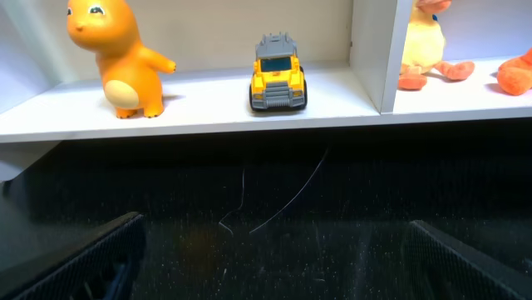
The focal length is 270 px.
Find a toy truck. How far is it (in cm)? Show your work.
Pixel: (278, 87)
Endpoints: (254, 72), (303, 70)
Apparent size = √((303 - 254)² + (72 - 70)²) = 49 px
Real size ≈ 5.3 cm
Depth = focal length × real size / apparent size = 270 × 5.3 / 49 = 29.2 cm
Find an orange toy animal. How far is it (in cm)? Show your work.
Pixel: (514, 76)
Endpoints: (514, 58), (514, 95)
Apparent size = 95 - 58 = 37 px
Real size ≈ 3.9 cm
Depth = focal length × real size / apparent size = 270 × 3.9 / 37 = 28.5 cm
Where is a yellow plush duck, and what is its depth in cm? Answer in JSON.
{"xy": [426, 40], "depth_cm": 31.6}
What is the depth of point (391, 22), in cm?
24.1
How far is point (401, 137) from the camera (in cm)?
40.1
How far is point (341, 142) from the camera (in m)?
0.405
